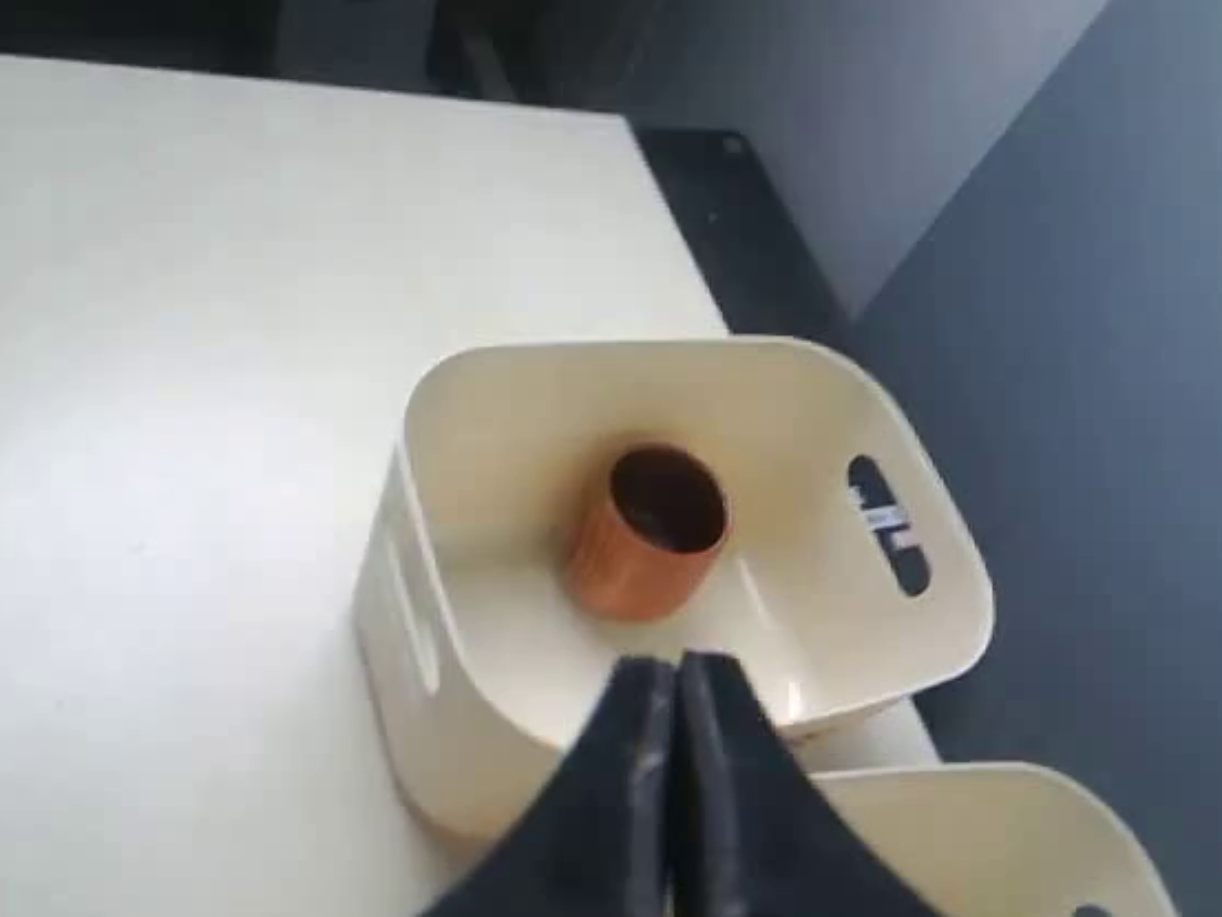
Operator: will need to grip the wooden cup at (655, 522), how wide is it
[a] 7 centimetres
[b] 4 centimetres
Robot: a
